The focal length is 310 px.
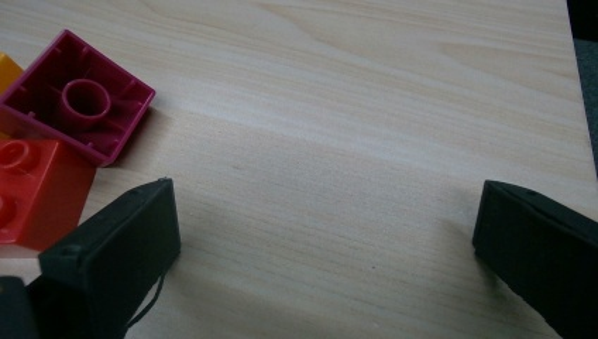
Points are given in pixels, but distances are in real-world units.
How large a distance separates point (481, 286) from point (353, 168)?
5.3 cm

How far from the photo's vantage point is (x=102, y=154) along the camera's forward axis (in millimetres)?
99

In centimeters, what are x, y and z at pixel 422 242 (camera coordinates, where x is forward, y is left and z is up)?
(9.8, -4.0, -2.3)

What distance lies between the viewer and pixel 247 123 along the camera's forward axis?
0.12 metres

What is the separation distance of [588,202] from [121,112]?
16.5 centimetres

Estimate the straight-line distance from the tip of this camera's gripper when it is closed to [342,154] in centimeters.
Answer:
1.4

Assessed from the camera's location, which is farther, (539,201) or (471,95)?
(471,95)

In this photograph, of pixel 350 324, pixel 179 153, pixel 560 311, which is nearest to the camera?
pixel 560 311

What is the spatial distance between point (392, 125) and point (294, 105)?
3.9 cm

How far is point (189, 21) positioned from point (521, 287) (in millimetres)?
161

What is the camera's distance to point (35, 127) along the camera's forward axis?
0.293 ft

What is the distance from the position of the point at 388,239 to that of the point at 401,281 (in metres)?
0.01

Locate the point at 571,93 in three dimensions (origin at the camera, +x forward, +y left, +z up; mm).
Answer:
(125, -112, 31)

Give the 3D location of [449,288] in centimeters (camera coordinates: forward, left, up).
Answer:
(9.2, -4.5, -3.6)

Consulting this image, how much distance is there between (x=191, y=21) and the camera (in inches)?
5.76

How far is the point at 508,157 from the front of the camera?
112mm

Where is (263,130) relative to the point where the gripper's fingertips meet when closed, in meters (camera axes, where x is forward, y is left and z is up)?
(0.005, 0.022, 0.021)

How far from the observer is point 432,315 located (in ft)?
0.29

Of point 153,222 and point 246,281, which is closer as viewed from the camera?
point 153,222

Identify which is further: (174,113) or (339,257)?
(174,113)

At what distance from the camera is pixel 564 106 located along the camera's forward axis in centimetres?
12.2

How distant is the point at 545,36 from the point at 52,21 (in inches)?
9.16

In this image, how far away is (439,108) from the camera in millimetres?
122

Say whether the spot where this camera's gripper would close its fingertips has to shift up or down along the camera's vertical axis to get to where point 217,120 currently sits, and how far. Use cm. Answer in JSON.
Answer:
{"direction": "up", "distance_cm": 2.5}

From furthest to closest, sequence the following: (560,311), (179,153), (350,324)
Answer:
(179,153) > (350,324) > (560,311)

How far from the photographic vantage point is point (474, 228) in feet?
0.30

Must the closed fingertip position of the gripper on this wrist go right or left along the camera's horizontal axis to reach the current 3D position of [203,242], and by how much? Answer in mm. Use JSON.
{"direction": "left", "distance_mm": 39}
